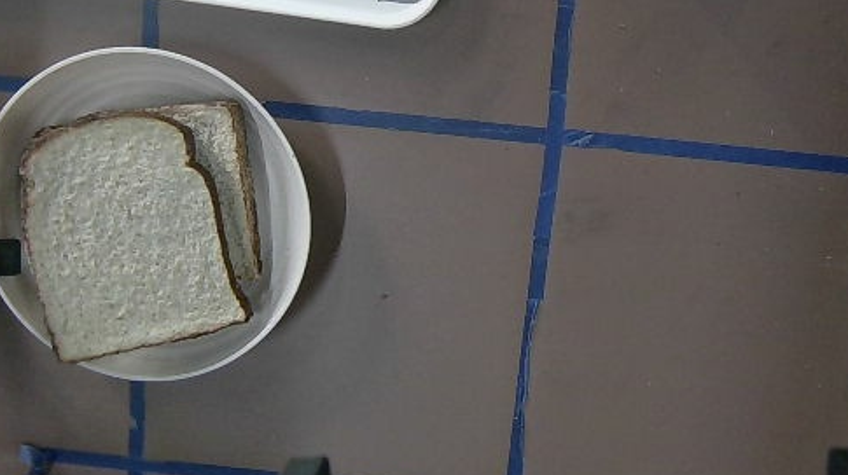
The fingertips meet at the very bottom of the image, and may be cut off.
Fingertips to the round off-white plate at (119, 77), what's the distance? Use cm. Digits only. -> 41.0
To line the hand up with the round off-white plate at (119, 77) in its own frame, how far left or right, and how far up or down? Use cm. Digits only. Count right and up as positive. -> -24.2, 8.1
